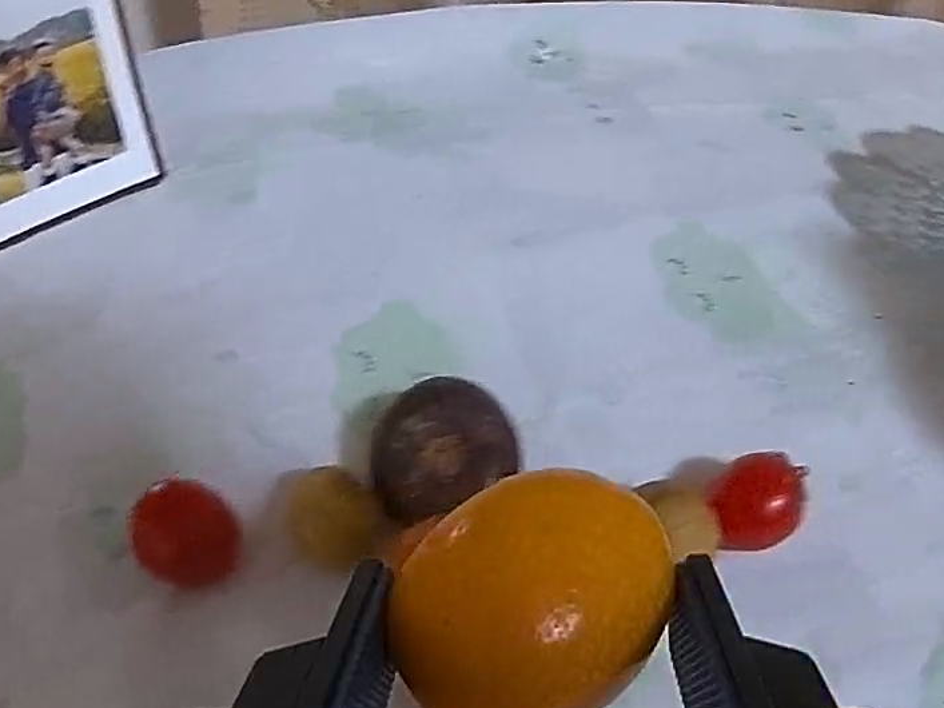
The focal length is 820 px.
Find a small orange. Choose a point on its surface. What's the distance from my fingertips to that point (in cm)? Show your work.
Where the fingertips would meet: at (532, 583), depth ≈ 13.1 cm
Small orange: at (538, 593), depth ≈ 10.3 cm
Ahead = object depth − fingertip depth = 10.3 − 13.1 = -2.8 cm
Right of the fingertips ≈ 0.1 cm
Down from the fingertips ≈ -0.6 cm
Distance = √(ahead² + right² + down²) = √((-2.8)² + 0.1² + (-0.6)²) = 2.9 cm
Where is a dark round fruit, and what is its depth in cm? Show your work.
Location: (442, 442)
Edge pixels: (373, 483), (500, 407)
Size in the image = √((500 − 373)² + (483 − 407)²) = 148 px
True size ≈ 3.9 cm
Distance from the camera = focal length × true size ÷ size in the image = 820 × 3.9 ÷ 148 = 21.6 cm
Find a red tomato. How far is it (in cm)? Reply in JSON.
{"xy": [182, 526], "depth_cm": 19.3}
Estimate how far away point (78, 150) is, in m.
0.323
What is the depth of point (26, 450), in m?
0.231
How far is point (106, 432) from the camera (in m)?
0.239
